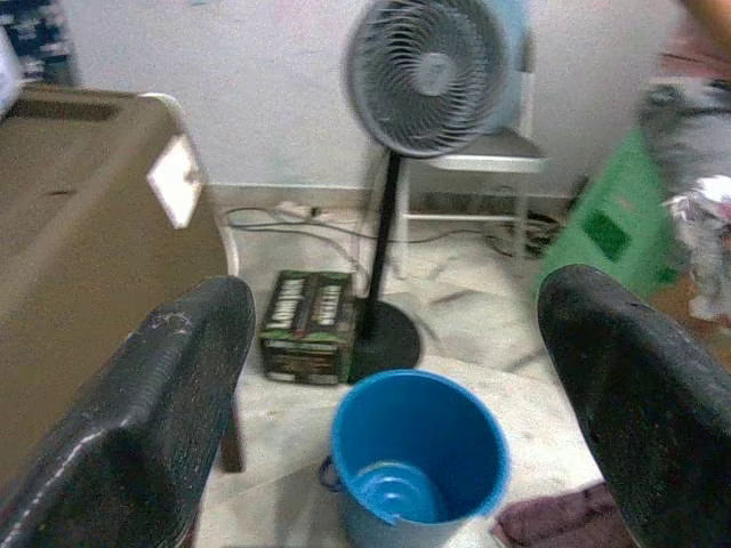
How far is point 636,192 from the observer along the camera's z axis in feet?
3.599

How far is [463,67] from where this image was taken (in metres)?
0.721

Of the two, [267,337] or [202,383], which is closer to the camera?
[202,383]

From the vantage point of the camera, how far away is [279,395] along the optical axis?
1023 mm

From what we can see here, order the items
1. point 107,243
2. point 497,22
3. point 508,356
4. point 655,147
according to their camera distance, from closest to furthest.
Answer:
point 107,243 < point 497,22 < point 655,147 < point 508,356

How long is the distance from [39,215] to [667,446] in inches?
12.15

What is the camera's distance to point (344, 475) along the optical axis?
0.663 m

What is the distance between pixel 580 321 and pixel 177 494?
0.238ft

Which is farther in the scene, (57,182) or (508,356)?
(508,356)

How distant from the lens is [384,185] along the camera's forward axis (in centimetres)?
93.5

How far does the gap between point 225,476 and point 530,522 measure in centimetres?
56.2

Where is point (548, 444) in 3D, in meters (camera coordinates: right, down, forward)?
(0.405, 0.386, 1.029)

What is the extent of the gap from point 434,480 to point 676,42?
1.025m

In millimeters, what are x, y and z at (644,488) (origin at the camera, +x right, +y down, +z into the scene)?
(40, 32, 67)

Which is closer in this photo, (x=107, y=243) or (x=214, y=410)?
(x=214, y=410)

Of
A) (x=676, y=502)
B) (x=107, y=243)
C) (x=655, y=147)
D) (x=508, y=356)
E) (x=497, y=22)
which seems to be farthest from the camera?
(x=508, y=356)

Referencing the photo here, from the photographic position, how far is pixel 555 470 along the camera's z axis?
97.9cm

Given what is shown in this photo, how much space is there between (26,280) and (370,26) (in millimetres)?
592

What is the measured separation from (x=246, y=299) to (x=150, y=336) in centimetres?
2.8

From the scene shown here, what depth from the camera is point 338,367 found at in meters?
1.009

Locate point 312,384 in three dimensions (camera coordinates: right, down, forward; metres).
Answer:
(-0.127, 0.255, 1.055)

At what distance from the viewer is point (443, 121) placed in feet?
2.459

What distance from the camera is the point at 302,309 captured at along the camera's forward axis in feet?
3.398
